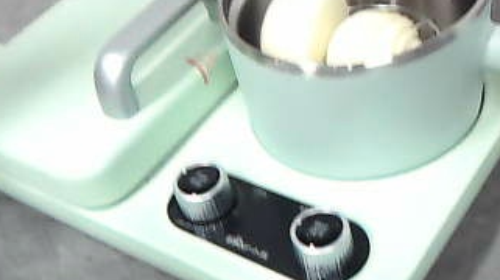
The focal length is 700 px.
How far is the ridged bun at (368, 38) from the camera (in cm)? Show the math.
True span ≈ 5.0 cm
Opposite edges: (332, 38), (418, 38)
Span in pixels = 418 - 332 = 86 px
Depth = focal length · true span / span in pixels = 700 · 5.0 / 86 = 40.7 cm
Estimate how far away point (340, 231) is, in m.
0.378
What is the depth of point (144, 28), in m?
0.437
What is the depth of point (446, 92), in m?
0.386
